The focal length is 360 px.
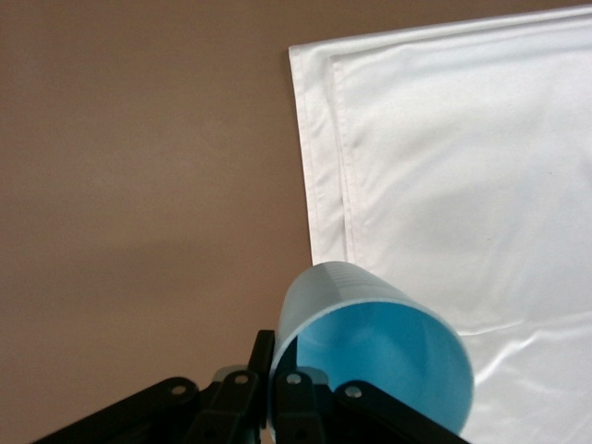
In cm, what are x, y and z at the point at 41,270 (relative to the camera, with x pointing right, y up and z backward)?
(-31.5, -5.4, -43.4)

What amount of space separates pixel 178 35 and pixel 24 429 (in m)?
0.541

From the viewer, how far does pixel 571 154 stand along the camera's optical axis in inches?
16.19

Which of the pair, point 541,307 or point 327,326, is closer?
point 327,326

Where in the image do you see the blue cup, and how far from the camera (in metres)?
[379, 355], 0.192 metres

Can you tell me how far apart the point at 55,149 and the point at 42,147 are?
0.014 metres

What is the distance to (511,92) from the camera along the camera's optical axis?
39.6 centimetres

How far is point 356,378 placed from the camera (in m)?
0.192

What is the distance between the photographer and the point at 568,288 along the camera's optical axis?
17.51 inches

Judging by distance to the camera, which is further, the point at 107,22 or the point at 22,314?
the point at 22,314

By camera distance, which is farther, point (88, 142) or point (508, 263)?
point (508, 263)

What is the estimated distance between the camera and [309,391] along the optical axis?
11.2cm

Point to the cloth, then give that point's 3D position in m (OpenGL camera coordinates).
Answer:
(462,166), at (0.190, 0.068, -0.413)

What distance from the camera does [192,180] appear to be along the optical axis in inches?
16.33

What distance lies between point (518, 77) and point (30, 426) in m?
0.744

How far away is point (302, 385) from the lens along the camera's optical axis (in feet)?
0.377

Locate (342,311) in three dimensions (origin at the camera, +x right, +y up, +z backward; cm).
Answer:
(2.5, -4.9, -20.8)

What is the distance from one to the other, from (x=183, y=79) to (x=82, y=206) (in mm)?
191

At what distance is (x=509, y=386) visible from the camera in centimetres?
47.2
